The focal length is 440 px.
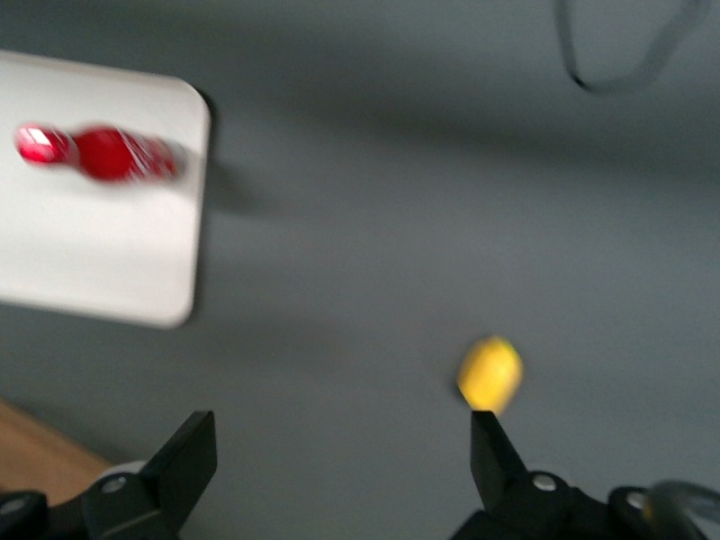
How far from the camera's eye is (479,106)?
1.539 ft

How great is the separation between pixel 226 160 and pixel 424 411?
0.374 m

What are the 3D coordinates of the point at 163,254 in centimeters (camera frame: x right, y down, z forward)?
(-23.1, -1.8, 49.4)

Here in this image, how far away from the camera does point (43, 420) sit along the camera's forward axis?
0.533 metres

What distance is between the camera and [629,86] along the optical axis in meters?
0.466

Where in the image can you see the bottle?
(107, 154)

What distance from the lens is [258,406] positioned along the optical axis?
528 mm

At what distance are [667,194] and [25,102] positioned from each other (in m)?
0.718

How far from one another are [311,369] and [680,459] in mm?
477

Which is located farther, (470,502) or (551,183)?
(470,502)

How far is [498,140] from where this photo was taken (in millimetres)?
475

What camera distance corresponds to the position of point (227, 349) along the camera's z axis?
1.692ft

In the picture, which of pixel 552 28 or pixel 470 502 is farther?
pixel 470 502

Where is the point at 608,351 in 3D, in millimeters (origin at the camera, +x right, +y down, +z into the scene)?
(291, 97, 517)

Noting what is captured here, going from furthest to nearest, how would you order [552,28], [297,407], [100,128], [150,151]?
[297,407] > [552,28] > [150,151] > [100,128]

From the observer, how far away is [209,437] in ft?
0.452

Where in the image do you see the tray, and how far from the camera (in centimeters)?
(101, 248), 49.3 centimeters

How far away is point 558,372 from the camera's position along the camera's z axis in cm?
52.1

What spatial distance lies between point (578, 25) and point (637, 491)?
506mm
